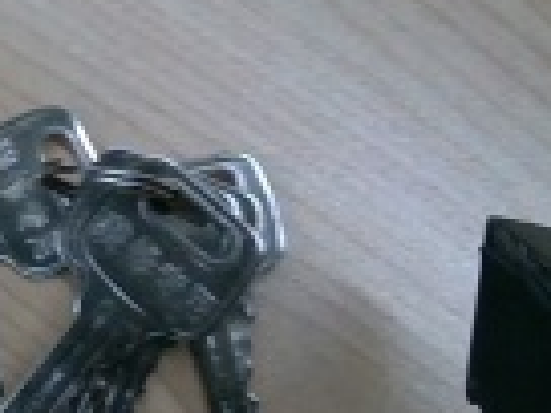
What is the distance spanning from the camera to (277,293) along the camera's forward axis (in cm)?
13.6

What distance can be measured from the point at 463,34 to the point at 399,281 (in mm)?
41

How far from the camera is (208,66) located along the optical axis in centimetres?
14.1

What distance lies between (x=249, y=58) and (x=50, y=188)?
0.124ft

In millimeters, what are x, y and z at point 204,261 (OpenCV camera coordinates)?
(-11, 8, 128)

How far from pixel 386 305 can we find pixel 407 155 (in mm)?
24

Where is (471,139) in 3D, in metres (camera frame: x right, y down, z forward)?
(0.030, -0.010, 0.143)

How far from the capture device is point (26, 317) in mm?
131

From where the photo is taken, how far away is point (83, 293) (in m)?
0.128

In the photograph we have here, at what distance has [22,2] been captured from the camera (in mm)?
139

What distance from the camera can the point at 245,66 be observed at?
141mm

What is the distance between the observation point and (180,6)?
0.466 ft

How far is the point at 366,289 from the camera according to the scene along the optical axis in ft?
0.452

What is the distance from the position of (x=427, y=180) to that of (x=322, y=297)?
0.081 ft

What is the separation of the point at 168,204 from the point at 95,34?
32mm

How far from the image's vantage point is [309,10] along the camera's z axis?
14.4cm

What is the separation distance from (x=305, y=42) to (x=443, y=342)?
0.169ft

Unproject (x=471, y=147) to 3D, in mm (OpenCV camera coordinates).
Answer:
(30, -9, 143)
